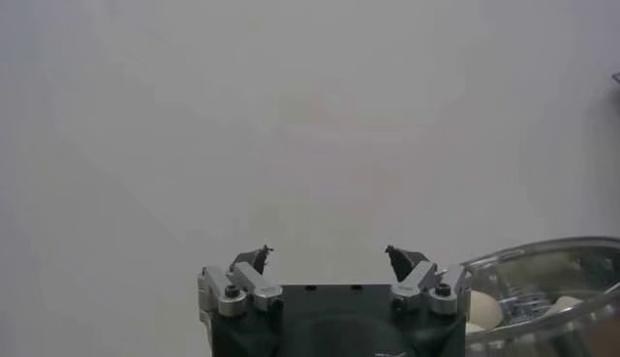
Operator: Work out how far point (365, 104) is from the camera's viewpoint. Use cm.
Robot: 74
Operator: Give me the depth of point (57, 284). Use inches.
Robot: 23
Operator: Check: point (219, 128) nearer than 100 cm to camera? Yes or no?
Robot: yes
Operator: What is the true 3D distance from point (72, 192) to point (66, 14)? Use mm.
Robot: 367
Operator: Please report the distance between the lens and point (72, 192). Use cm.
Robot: 61
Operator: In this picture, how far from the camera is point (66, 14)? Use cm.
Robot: 65
